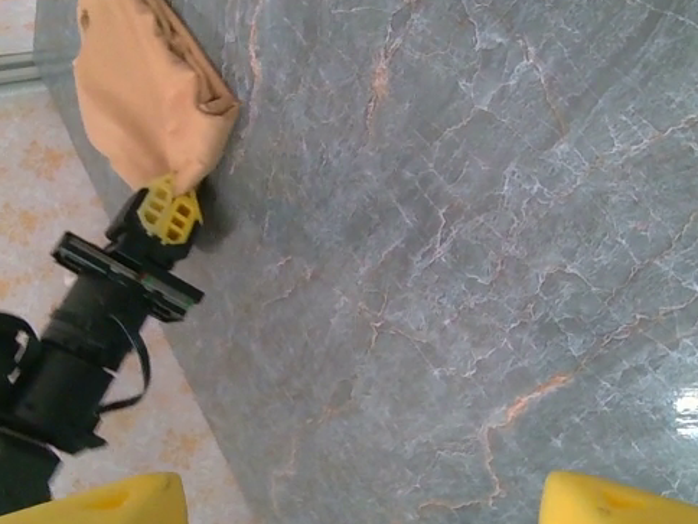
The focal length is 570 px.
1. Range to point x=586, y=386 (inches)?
The camera is 9.7in from point x=586, y=386.
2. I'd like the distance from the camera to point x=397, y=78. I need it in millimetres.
Point x=397, y=78 sits about 271mm away.
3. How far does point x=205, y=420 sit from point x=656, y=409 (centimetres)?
I'd say 66.2cm.
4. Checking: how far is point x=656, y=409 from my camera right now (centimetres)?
Roughly 22.4cm.
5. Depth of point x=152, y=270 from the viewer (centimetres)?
It's about 41.2cm away.
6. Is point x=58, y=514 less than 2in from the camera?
No
